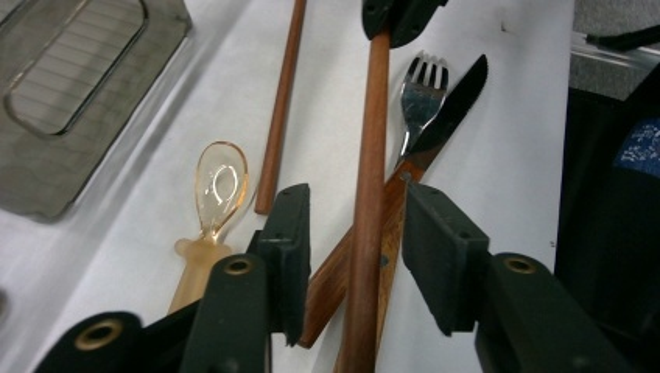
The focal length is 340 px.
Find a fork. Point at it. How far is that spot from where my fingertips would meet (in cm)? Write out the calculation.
Where the fingertips would meet: pixel (358, 209), depth ≈ 11.4 cm
Fork: pixel (422, 87), depth ≈ 18.8 cm
Ahead = object depth - fingertip depth = 18.8 - 11.4 = 7.4 cm
Right of the fingertips ≈ 4.2 cm
Down from the fingertips ≈ -6.3 cm
Straight-line distance = √(ahead² + right² + down²) = √(7.4² + 4.2² + (-6.3)²) = 10.6 cm
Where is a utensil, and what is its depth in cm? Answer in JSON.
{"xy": [221, 182], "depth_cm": 18.2}
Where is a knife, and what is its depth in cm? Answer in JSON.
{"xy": [329, 282], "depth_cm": 14.0}
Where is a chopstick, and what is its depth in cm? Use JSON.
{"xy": [280, 111], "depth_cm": 19.4}
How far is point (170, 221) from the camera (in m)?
0.173
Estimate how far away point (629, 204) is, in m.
0.207
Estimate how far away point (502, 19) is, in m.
0.232
